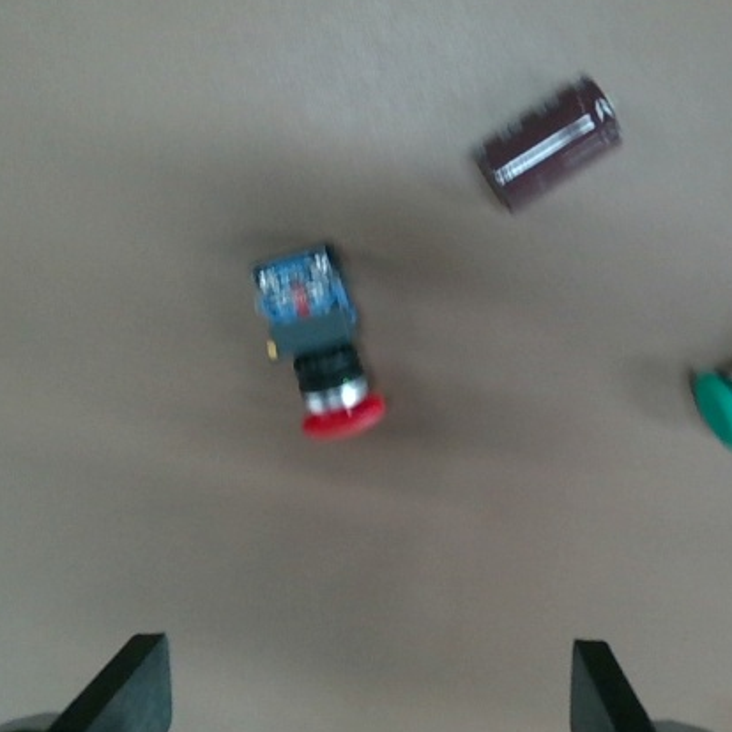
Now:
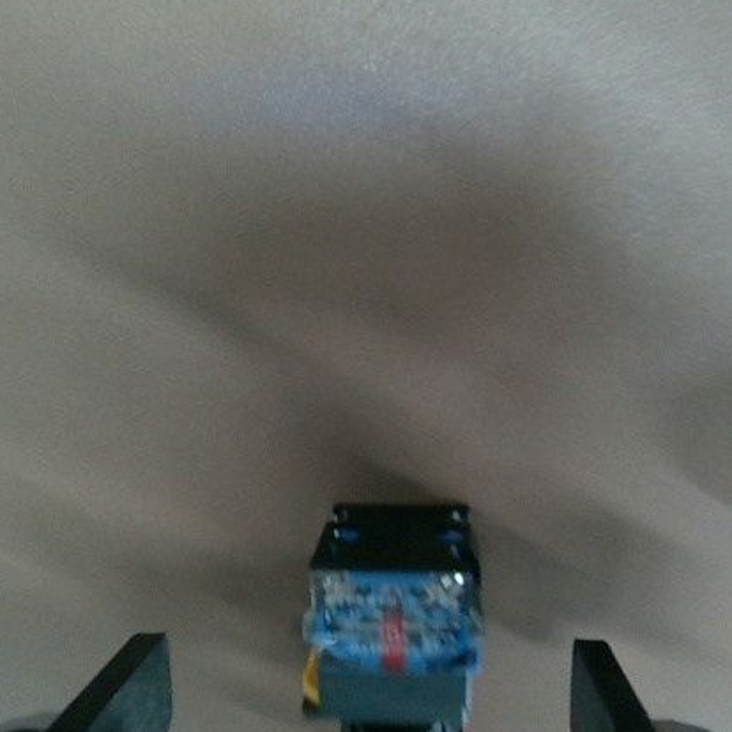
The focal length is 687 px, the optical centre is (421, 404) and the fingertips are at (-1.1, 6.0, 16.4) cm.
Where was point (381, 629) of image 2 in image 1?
[293, 295]
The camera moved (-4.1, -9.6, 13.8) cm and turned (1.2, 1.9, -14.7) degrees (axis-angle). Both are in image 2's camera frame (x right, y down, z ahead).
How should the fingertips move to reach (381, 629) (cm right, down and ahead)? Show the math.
In image 1: (293, 295)
Lens distortion: small
With the camera's turn undone = (293, 295) rotated by (-1.2, -1.9, 14.7) degrees = (300, 277)
Parallax in y = 277 - 629 = -352 px
Pixels from centre = 277 - 404 = -127 px
Depth = (focal length * move down - pixels from centre * move ahead) / parallax = (687 * (-9.6) - (-127) * 13.8) / (-352) = (-6595.2 - (-1752.6)) / (-352) = -4842.6 / (-352) = 13.8 cm
Right of the camera = (x - centre x) * depth / focal length = (381 - 421) * 13.8 / 687 = -0.8 cm
Down from the camera = (y - centre y) * depth / focal length = (629 - 404) * 13.8 / 687 = 4.5 cm
From the fingertips = (right, down, depth) - fingertips = (-0.8, 4.5, 13.8) - (-1.1, 6.0, 16.4) = (0.3, -1.5, -2.6) cm
Would the fingertips close on that exact spot? maybe
